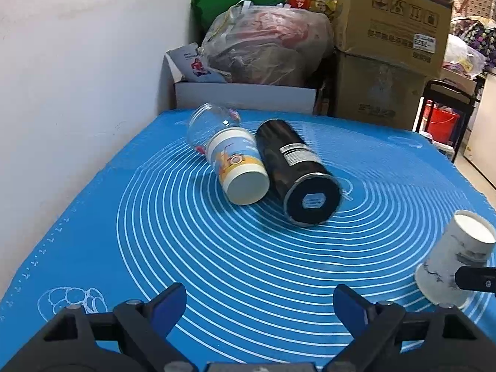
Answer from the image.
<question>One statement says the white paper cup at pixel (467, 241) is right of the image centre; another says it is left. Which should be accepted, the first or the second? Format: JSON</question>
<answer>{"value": "the first"}</answer>
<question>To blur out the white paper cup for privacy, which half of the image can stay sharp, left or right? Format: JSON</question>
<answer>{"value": "left"}</answer>
